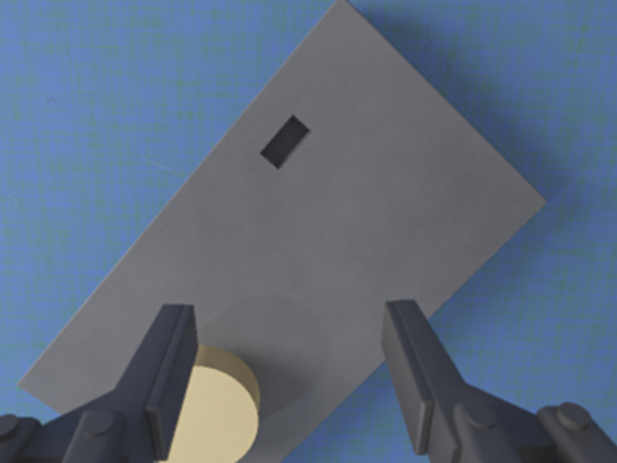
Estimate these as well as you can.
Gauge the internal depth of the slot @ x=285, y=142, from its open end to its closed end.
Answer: approx. 1.3cm
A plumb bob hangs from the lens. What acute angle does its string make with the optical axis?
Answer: approx. 16 degrees
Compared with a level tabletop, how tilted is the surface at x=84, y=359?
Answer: approx. 0 degrees
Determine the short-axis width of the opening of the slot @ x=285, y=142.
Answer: approx. 0.9cm
